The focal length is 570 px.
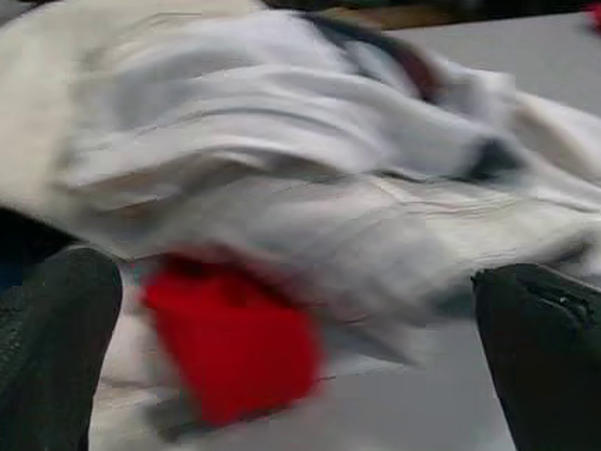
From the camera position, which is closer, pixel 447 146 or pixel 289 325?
pixel 289 325

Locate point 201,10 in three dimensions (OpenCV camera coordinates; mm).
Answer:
(-65, -139, 368)

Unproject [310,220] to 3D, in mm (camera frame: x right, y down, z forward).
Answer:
(3, -2, 208)

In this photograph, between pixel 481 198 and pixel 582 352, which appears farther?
pixel 481 198

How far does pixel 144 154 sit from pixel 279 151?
5.8 cm

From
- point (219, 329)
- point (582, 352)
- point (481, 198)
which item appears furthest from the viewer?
point (481, 198)

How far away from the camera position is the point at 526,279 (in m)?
0.090

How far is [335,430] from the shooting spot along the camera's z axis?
20.2 centimetres

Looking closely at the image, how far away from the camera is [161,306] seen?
7.83 inches

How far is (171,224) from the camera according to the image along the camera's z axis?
23.7cm

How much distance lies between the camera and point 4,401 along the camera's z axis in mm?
58

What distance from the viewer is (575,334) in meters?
0.075

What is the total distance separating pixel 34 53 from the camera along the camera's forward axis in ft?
1.137

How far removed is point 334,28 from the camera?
30.1 cm

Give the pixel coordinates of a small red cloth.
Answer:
(233, 339)

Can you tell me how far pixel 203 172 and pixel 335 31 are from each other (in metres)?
0.122

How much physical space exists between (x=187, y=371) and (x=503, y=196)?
14.7 cm

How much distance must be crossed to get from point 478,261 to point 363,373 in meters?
0.065
